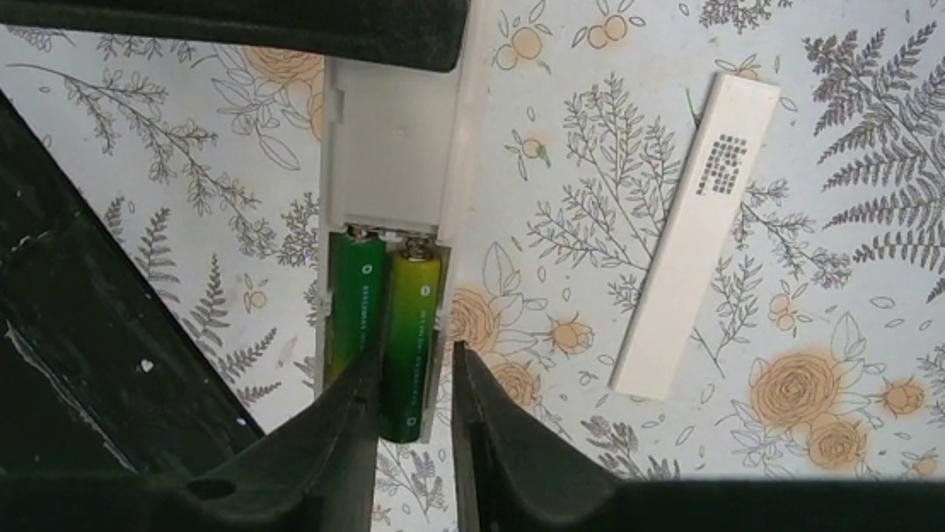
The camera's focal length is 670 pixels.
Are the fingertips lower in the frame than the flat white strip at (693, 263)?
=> Yes.
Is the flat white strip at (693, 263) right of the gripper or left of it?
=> right
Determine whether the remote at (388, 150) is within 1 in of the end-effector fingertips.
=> No.
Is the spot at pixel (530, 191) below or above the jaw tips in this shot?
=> Above.
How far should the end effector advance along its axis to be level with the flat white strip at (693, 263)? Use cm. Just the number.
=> 12
